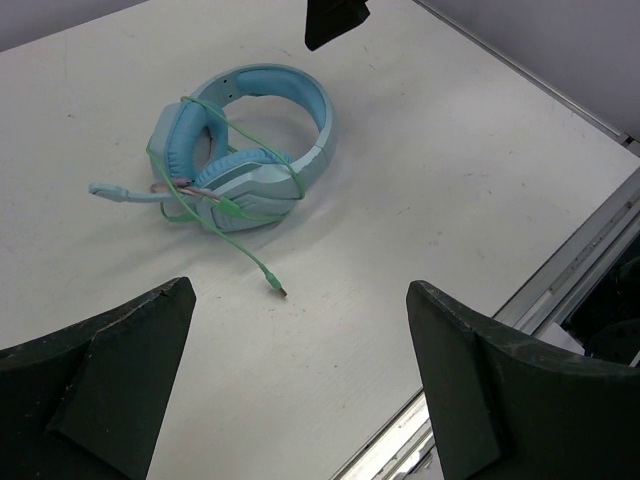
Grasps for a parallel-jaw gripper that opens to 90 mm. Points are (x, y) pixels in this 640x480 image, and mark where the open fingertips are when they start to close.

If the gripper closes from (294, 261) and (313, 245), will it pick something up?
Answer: No

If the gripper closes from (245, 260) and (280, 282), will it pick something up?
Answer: No

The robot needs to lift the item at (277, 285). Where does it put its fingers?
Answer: [[257, 286], [278, 269]]

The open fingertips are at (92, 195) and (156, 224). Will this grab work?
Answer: No

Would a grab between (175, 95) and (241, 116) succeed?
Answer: Yes

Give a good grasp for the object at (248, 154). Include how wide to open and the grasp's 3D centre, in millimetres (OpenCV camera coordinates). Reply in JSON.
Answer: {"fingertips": [[186, 92], [242, 114]], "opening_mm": 75, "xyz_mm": [-114, -163, 453]}

